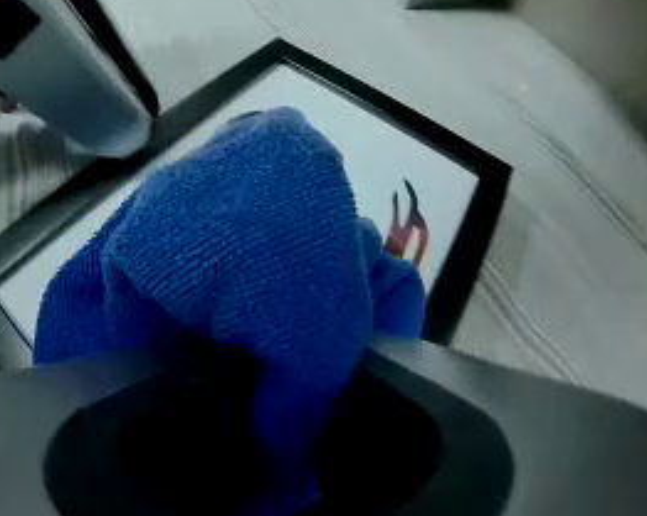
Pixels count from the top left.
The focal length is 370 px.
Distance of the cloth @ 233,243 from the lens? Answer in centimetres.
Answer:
Close to 8 cm.
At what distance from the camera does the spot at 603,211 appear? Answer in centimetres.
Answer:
It's roughly 20 cm from the lens.
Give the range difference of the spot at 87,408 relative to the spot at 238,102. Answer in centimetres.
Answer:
Looks like -11 cm.
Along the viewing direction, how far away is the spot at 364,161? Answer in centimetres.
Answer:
It's roughly 17 cm from the lens.
